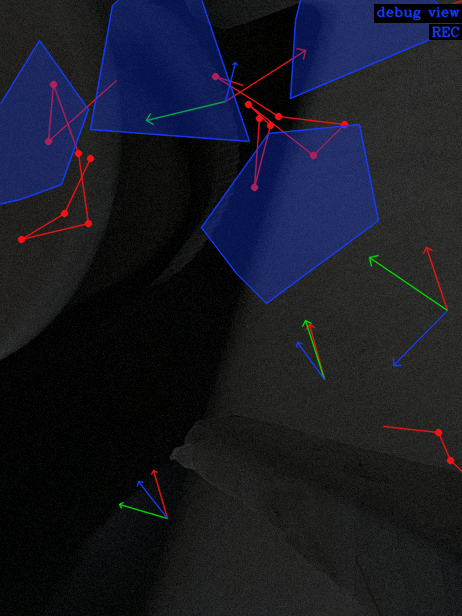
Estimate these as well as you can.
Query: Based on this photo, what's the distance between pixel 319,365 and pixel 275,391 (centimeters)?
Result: 1.9 centimeters
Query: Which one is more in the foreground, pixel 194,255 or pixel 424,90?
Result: Pixel 424,90
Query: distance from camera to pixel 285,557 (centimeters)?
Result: 20.4 centimeters
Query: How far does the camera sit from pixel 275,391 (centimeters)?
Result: 19.3 centimeters
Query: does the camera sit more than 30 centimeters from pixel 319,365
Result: No
